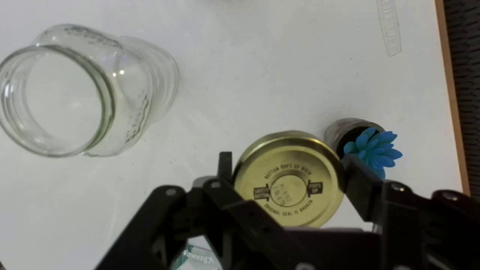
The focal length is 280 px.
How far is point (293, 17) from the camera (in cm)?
30.2
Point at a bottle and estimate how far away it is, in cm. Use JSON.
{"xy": [135, 93], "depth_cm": 18.1}
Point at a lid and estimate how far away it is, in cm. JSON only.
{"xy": [289, 191], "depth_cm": 15.2}
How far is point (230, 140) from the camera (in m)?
0.336
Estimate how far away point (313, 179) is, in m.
0.152
